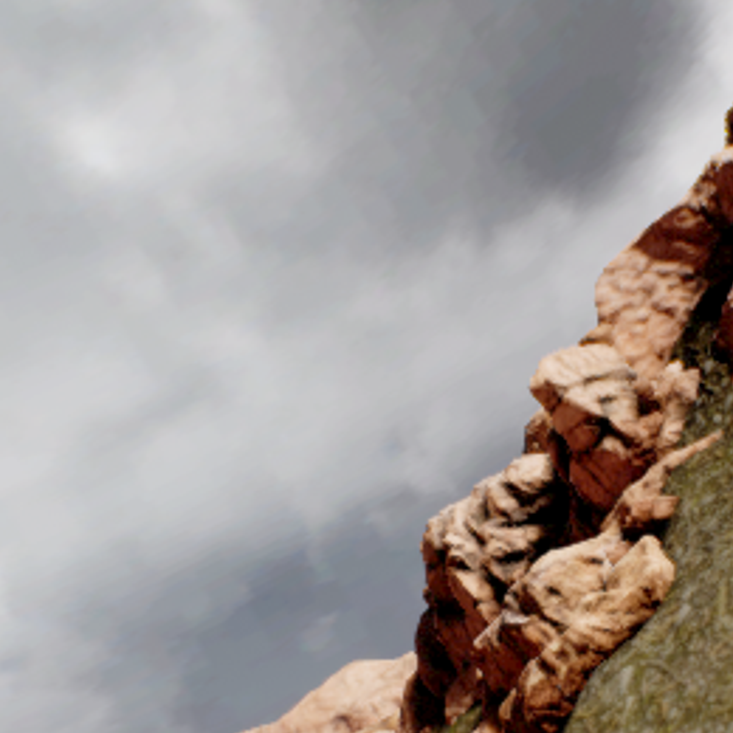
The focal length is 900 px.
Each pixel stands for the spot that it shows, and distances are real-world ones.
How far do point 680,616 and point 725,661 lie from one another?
173 inches

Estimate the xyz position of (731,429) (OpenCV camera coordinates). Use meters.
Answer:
(16.72, 2.88, 39.61)

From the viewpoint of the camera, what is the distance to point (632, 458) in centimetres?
4734

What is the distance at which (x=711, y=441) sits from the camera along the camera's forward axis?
4051cm

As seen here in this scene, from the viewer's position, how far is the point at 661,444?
4454cm

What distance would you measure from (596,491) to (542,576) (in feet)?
24.2

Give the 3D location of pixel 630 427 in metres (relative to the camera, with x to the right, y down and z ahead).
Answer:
(14.43, 3.38, 48.09)

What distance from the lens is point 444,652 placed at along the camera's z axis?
6087 centimetres

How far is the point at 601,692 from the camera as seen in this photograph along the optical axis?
3148 centimetres

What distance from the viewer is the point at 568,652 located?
34.1m

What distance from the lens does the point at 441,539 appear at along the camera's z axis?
5978 centimetres

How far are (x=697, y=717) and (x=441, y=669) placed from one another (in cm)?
3608

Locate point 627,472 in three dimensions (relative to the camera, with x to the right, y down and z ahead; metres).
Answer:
(14.26, 5.80, 47.68)

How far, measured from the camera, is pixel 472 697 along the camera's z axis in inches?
2166

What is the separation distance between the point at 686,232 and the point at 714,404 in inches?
538

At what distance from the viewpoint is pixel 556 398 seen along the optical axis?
50.8 metres
